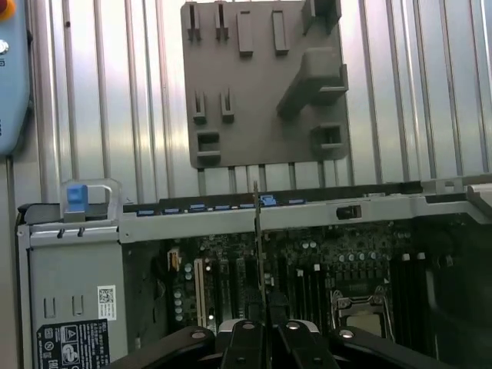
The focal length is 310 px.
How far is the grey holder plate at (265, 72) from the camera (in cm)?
39.1
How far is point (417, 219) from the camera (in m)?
0.393
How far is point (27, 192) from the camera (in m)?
0.377
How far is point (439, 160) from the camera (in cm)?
41.8
